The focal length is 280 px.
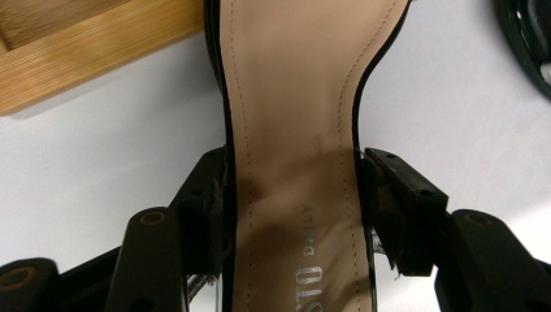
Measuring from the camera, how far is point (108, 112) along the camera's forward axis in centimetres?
13.2

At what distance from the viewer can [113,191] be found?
0.139 m

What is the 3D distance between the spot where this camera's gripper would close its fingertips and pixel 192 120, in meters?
0.062

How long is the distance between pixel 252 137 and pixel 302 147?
17mm

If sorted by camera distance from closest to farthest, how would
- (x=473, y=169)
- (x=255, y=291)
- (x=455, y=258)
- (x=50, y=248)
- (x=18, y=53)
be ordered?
(x=455, y=258), (x=255, y=291), (x=18, y=53), (x=50, y=248), (x=473, y=169)

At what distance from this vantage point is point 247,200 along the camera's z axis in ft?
0.296

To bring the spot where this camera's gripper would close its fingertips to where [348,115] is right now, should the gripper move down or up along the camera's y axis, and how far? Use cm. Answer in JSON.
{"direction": "up", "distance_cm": 2.2}

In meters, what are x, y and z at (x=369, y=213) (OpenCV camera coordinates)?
(0.031, 0.019, 0.093)

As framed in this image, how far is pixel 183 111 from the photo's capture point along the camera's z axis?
0.451 ft

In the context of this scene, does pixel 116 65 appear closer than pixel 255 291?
No

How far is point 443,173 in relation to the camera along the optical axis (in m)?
0.165

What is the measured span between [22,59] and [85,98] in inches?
0.98

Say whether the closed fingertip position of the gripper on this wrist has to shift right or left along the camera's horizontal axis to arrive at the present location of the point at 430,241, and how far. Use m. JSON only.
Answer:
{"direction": "right", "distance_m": 0.030}

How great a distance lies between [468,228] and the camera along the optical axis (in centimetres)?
6.4

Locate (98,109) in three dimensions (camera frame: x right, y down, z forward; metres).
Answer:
(-0.083, -0.022, 0.132)

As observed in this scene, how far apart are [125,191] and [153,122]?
0.124 ft

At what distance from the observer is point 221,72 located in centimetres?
9.3

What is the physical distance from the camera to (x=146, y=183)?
0.141 m

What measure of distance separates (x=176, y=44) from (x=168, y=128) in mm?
39

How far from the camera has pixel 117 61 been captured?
0.121 metres

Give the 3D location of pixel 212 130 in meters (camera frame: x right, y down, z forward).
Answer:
(-0.032, -0.013, 0.141)

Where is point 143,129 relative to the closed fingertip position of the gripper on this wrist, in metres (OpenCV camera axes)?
(-0.074, -0.020, 0.023)

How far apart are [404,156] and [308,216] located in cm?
9.4

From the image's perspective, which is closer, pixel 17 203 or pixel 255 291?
pixel 255 291

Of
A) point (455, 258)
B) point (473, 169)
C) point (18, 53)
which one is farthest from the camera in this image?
point (473, 169)

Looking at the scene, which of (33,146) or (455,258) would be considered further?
(33,146)

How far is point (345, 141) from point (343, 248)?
0.036 meters
